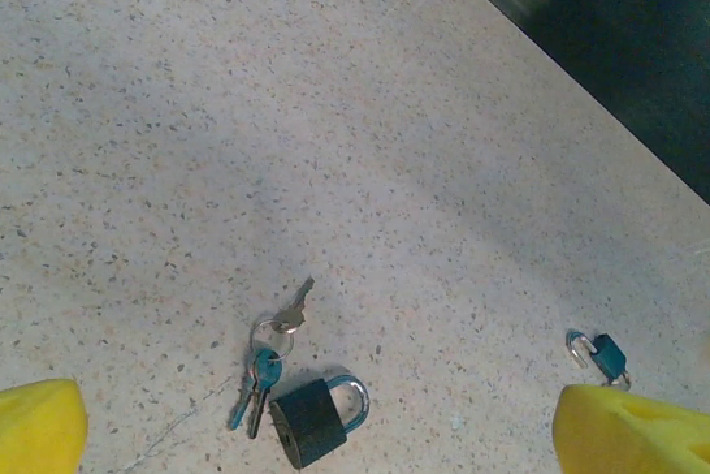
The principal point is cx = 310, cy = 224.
**How would the fingertips need to move, in m along the camera axes x right, y down, z forward, to reach the small dark padlock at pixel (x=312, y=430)? Give x, y, z.**
(0.000, 0.059, 0.137)

**Give the vector from the gripper fingertips to the small key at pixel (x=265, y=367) in m, in the camera frame with x right, y down, z forward.**
(-0.022, 0.033, 0.145)

